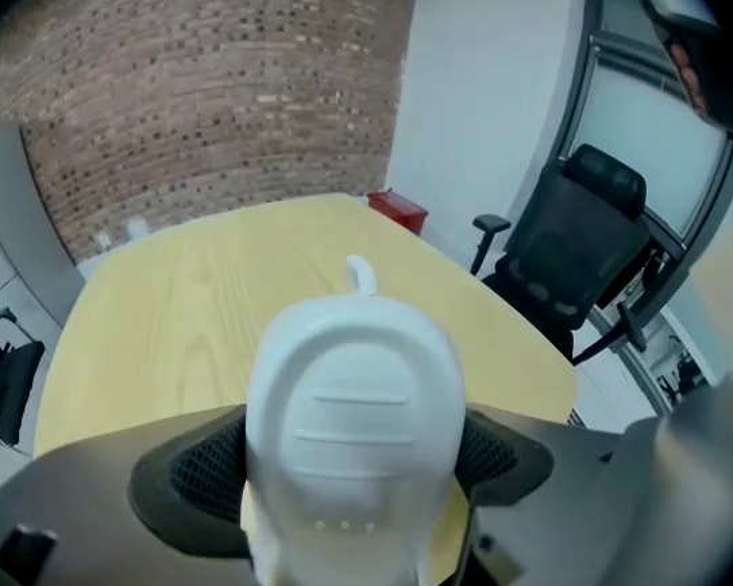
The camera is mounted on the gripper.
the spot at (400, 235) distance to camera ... 37.9 cm
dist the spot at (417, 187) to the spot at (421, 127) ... 43.9 cm
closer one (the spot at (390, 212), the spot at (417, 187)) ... The spot at (390, 212)
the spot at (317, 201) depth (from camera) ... 45.3 cm
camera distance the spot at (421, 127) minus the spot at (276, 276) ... 98.6 cm
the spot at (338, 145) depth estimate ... 132.4 cm
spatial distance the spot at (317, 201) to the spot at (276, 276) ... 27.6 cm
